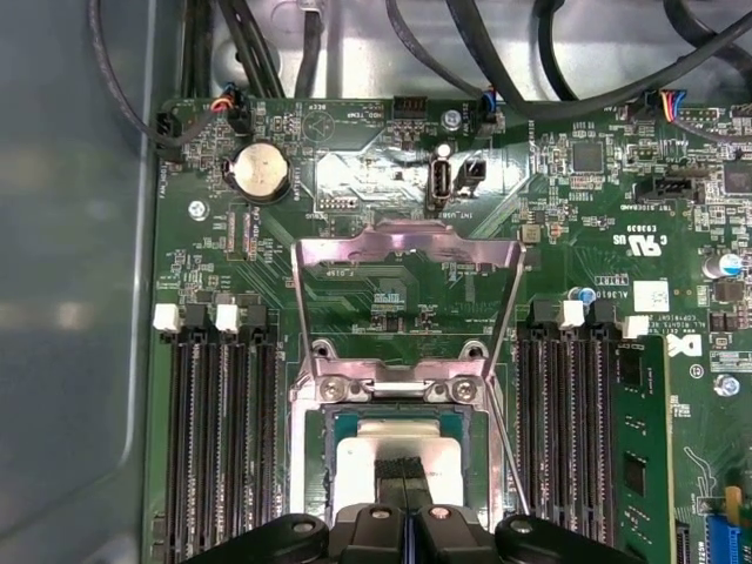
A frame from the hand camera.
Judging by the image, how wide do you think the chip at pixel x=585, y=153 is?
0.011 m

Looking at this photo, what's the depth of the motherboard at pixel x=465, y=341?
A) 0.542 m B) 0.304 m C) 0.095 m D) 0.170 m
D

